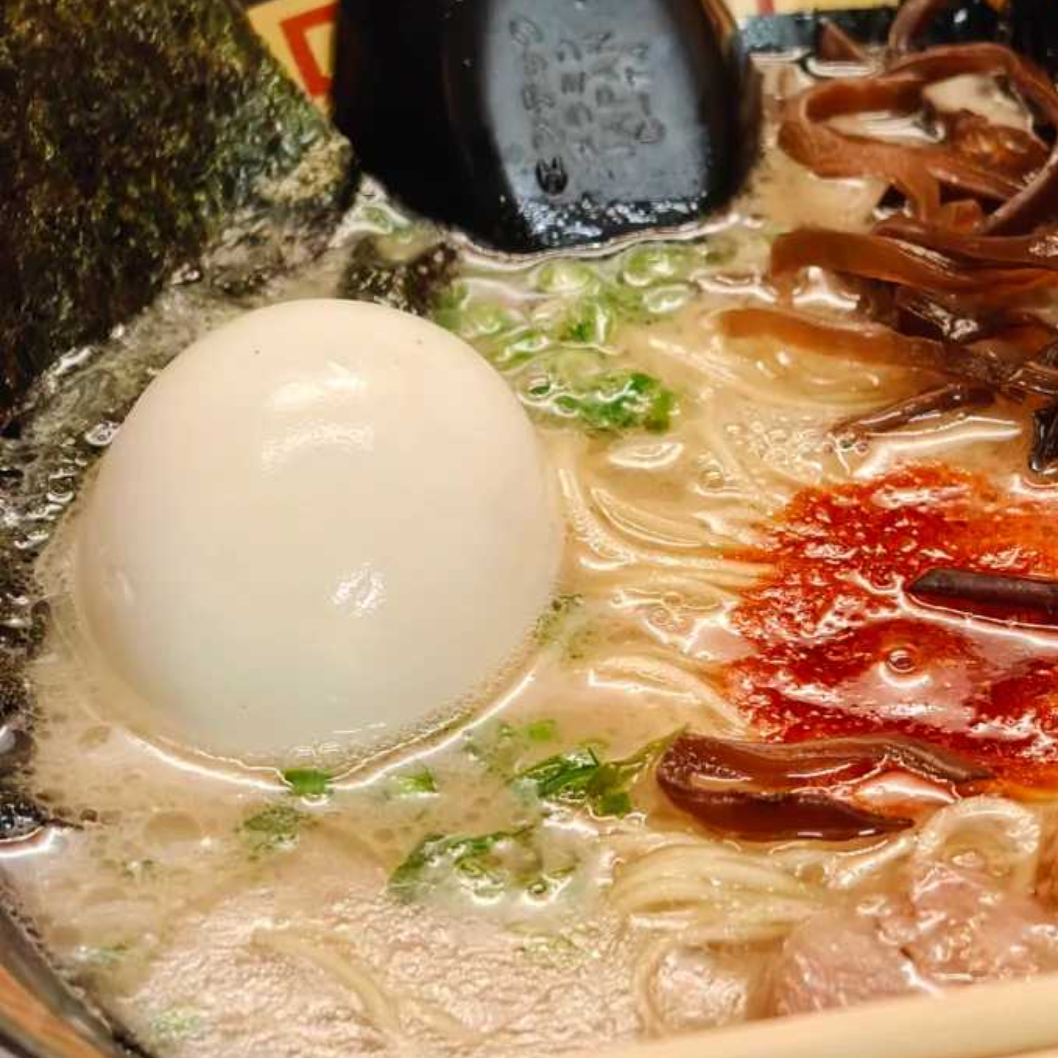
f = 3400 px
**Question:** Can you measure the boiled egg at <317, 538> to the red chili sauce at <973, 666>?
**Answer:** 6.8 centimeters

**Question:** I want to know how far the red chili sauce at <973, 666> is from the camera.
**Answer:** 34.7 centimeters

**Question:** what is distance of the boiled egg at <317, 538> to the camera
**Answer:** 33.4 centimeters

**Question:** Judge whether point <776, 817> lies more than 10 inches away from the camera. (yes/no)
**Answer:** yes

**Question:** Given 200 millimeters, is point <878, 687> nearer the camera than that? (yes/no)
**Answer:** no

